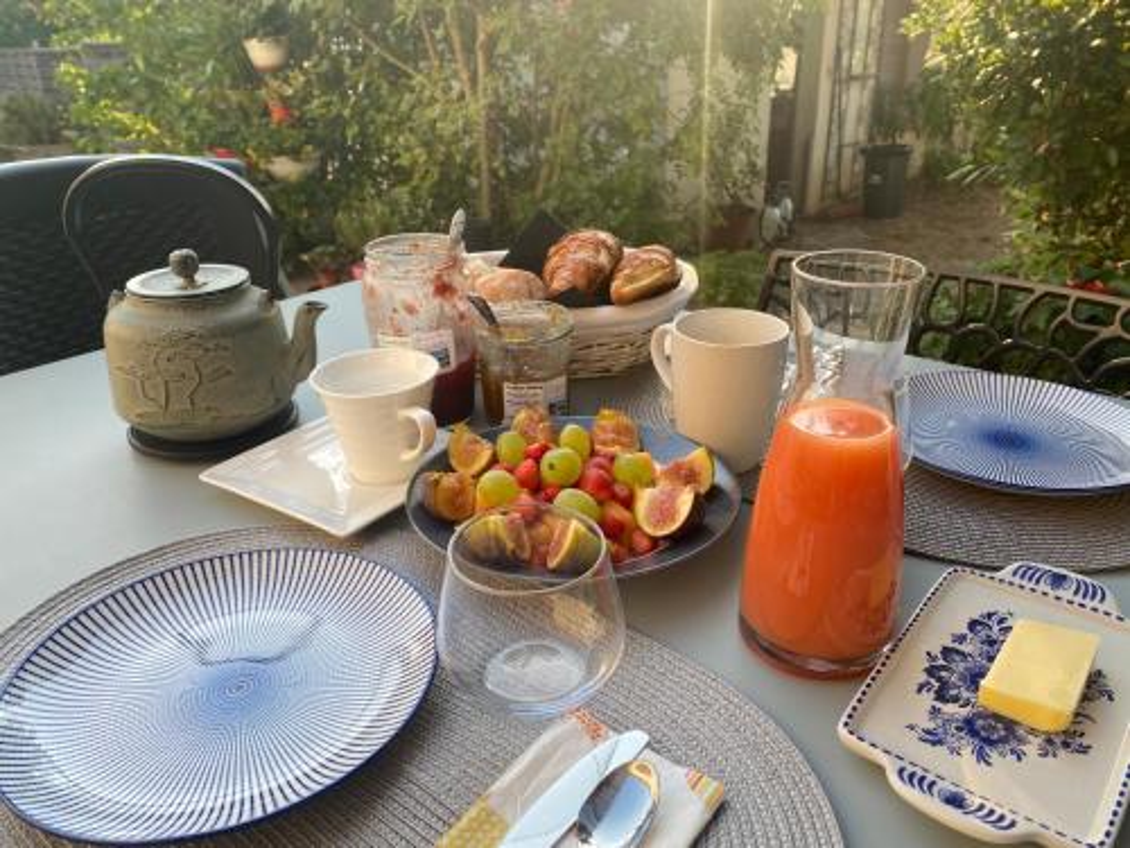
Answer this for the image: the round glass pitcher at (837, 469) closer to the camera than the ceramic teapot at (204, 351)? Yes
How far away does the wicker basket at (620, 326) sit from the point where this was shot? In this image, the depth of the wicker basket at (620, 326) is roughly 112.5 cm.
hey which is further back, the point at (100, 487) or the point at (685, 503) Between the point at (100, 487) and the point at (685, 503), the object deeper in the scene is the point at (100, 487).
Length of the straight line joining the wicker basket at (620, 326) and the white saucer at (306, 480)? A straight line from the wicker basket at (620, 326) to the white saucer at (306, 480) would be 31.5 cm long.
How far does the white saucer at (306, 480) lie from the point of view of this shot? The distance between the lens and the white saucer at (306, 480) is 98.2 cm.
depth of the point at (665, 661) Relative to the camera, the point at (665, 661) sits at a depth of 78.4 cm.
